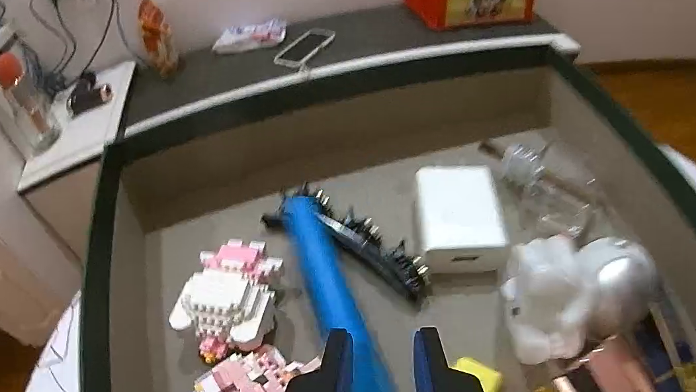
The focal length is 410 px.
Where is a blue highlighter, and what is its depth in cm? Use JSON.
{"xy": [329, 277], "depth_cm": 17.1}
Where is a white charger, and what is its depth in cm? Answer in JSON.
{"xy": [458, 218], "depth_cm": 18.7}
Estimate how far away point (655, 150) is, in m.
0.175
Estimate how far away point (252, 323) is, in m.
0.159
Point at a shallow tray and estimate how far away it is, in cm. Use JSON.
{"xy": [96, 330], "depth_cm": 13.3}
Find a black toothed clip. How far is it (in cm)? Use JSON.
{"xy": [382, 251], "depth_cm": 19.2}
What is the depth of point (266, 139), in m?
0.216
